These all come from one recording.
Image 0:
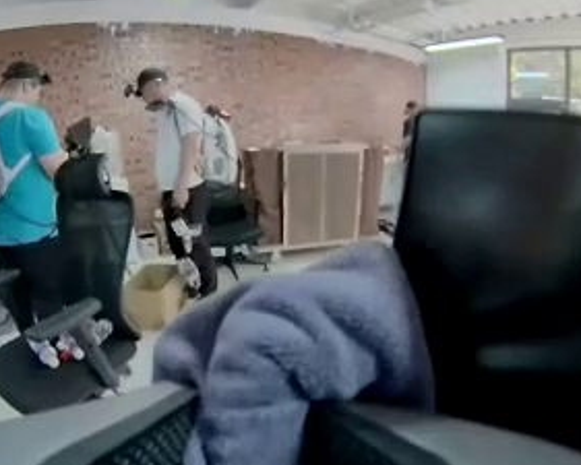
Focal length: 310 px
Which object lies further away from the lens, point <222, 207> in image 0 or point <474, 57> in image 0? point <474, 57> in image 0
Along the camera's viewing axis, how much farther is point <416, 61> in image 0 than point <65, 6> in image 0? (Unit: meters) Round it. 2.5
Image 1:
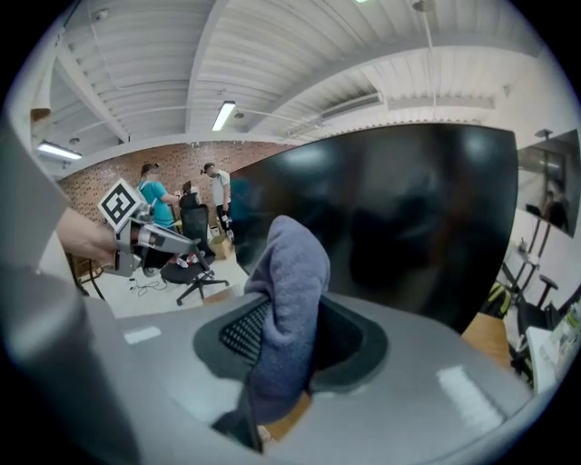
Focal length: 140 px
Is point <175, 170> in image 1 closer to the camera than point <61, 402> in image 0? No
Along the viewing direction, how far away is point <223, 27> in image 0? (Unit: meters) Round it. 3.1
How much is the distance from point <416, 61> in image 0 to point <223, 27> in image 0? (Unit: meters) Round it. 3.3
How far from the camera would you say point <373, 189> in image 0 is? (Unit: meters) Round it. 2.8
